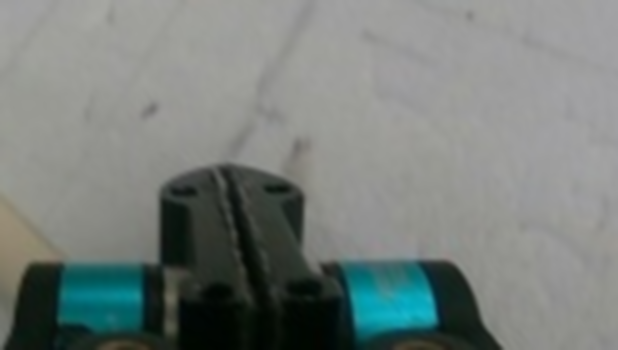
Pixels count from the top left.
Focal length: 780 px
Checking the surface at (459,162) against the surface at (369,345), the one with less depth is the surface at (369,345).
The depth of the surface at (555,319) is 11.6 cm.
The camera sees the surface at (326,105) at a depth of 12.7 cm.
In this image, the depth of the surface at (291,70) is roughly 12.9 cm.
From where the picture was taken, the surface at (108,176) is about 11.5 cm away.
